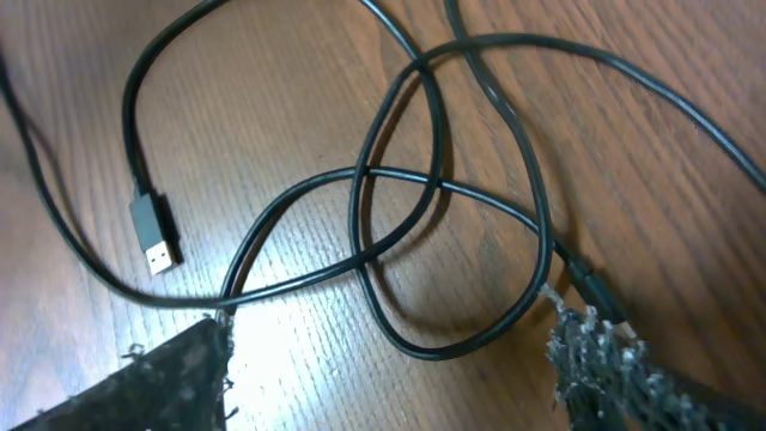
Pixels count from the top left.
For the fingers to line up with the black USB plug seen at (x=150, y=217), the hand should shift 12 cm left.
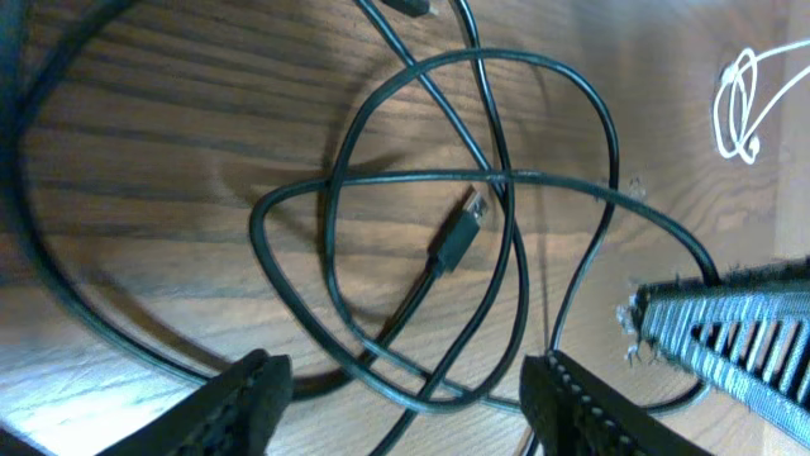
For the fingers to line up with the black USB plug seen at (x=448, y=247), the hand should shift 2 cm right.
